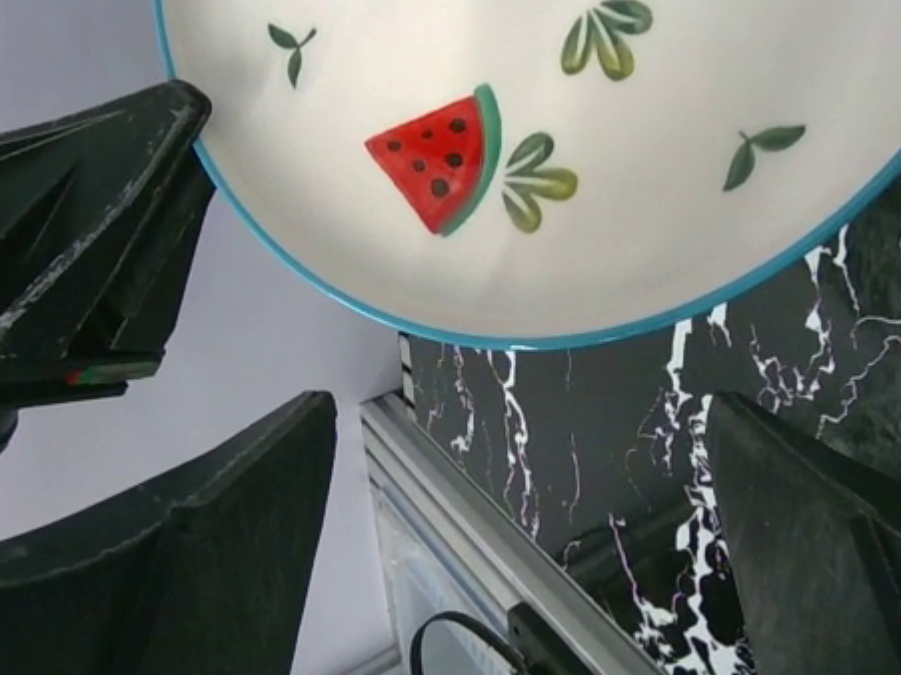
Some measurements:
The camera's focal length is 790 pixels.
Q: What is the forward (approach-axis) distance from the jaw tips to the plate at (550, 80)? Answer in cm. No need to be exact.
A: 7 cm.
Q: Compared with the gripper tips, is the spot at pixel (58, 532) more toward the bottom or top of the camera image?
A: Bottom.
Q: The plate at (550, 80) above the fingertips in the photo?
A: Yep.
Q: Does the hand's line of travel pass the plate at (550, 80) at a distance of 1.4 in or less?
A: Yep.
